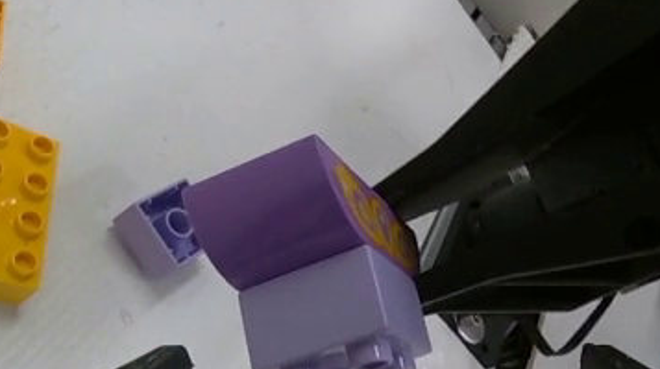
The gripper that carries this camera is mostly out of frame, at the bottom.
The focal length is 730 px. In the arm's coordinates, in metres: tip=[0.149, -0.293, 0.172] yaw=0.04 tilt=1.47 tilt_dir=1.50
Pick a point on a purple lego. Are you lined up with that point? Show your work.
Purple lego: pixel (305, 272)
Going straight down, the gripper lands at: (380, 360)
Error right in the picture ≈ -0.016 m
Error up in the picture ≈ 0.018 m
Picture right, in the arm's axes = (cos(yaw), sin(yaw)) = (cos(0.04), sin(0.04)) = (0.999, 0.040)
Picture up, in the arm's axes = (-sin(yaw), cos(yaw)) = (-0.040, 0.999)
Move = error right × picture right + error up × picture up = -0.016 × (0.999, 0.040) + 0.018 × (-0.040, 0.999) = (-0.017, 0.017) m
Goal = tip + move = (0.149, -0.293) + (-0.017, 0.017) = (0.132, -0.276) m
Length of the move = √((-0.017)² + 0.017²) = 0.024 m
Lined up (within 0.02 m)? 0.024 ≥ 0.02, so no
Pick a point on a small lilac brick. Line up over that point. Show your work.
Small lilac brick: pixel (156, 227)
Going straight down, the gripper lands at: (380, 360)
Error right in the picture ≈ 0.012 m, ignoring height (the point only appears left of the landing spot because of the viewpoint)
Error up in the picture ≈ 0.113 m
Picture right, in the arm's axes = (cos(yaw), sin(yaw)) = (cos(0.04), sin(0.04)) = (0.999, 0.040)
Picture up, in the arm's axes = (-sin(yaw), cos(yaw)) = (-0.040, 0.999)
Move = error right × picture right + error up × picture up = 0.012 × (0.999, 0.040) + 0.113 × (-0.040, 0.999) = (0.007, 0.113) m
Goal = tip + move = (0.149, -0.293) + (0.007, 0.113) = (0.156, -0.180) m
Length of the move = √(0.007² + 0.113²) = 0.113 m
Lined up before moving (within 0.02 m)? 0.113 ≥ 0.02, so no
